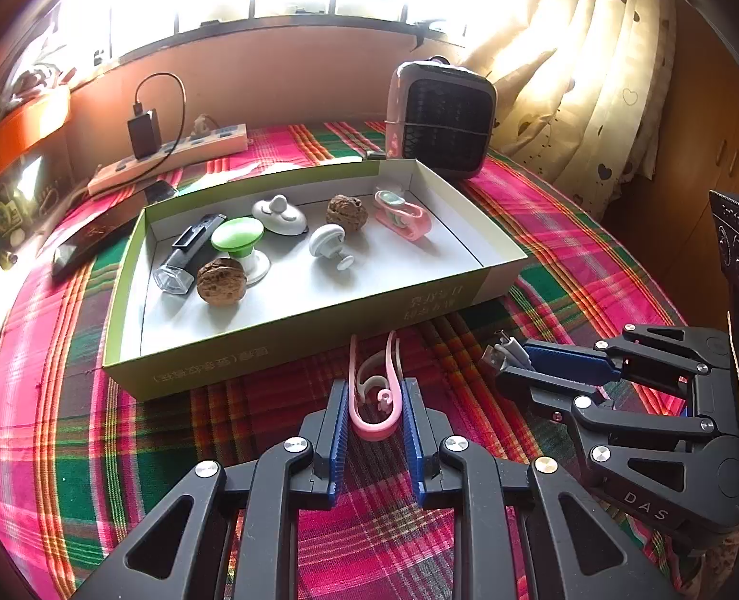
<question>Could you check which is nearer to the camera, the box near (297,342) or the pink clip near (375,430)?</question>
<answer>the pink clip</answer>
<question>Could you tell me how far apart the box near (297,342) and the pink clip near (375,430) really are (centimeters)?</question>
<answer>approx 5.5 cm</answer>
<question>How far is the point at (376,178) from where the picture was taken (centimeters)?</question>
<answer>Estimated at 24.8 cm.</answer>
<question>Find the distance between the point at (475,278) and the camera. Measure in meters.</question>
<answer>0.154 m or so.</answer>
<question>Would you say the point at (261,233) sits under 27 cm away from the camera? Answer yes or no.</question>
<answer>yes</answer>
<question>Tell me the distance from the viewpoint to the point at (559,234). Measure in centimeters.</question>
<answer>27.1 cm, roughly.</answer>
